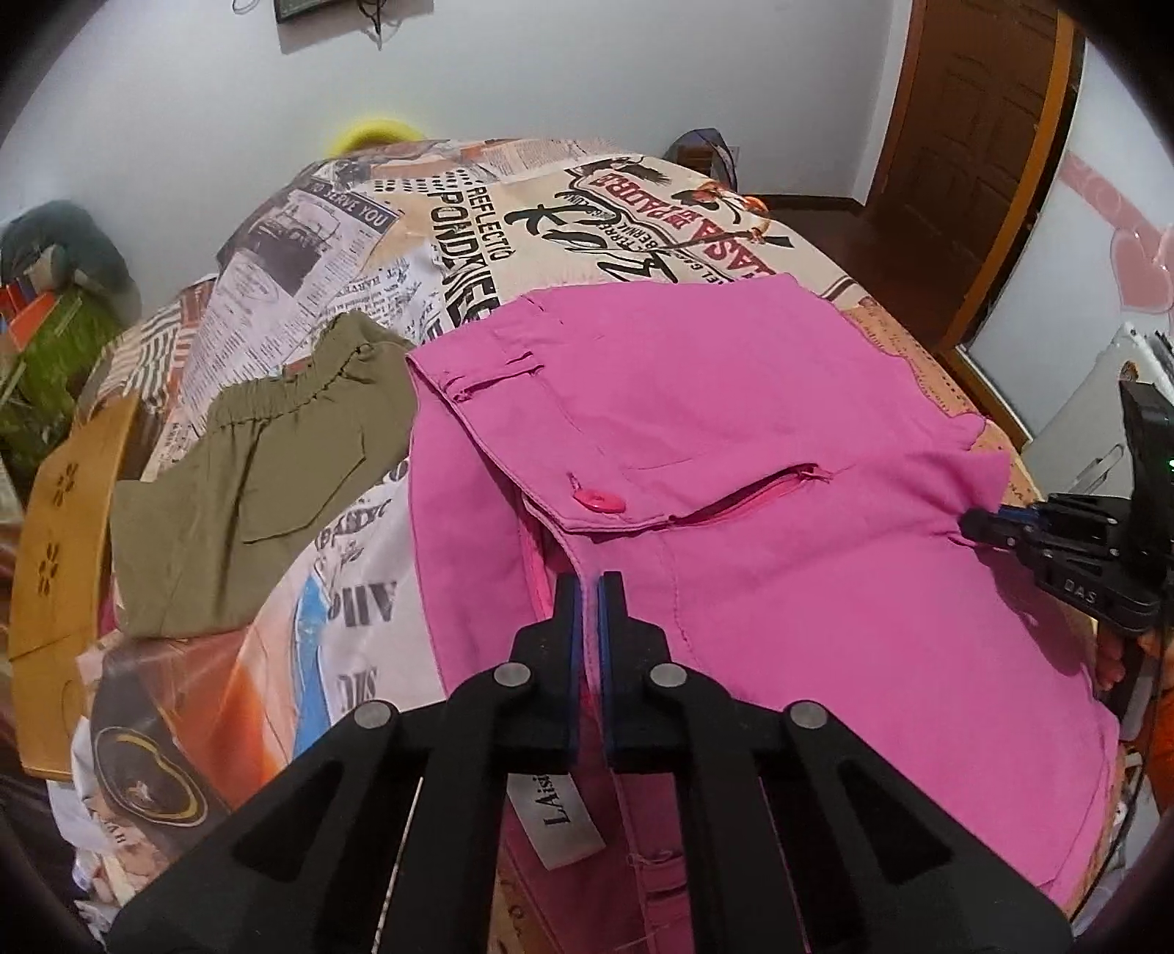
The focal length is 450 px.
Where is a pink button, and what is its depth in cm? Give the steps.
Position in the image: (599, 501)
Edge pixels: (574, 496), (626, 507)
Size in the image = √((626 − 574)² + (507 − 496)²) = 53 px
Actual size ≈ 1.9 cm
Depth = focal length × actual size ÷ size in the image = 450 × 1.9 ÷ 53 = 16.1 cm
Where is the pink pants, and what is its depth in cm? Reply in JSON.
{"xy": [734, 441], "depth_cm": 19.7}
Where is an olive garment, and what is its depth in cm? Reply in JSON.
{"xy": [250, 478], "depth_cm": 26.8}
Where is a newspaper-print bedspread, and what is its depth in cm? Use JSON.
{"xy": [441, 243], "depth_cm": 40.3}
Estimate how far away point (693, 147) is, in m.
0.719
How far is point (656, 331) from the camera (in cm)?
24.0
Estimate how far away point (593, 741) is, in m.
0.112
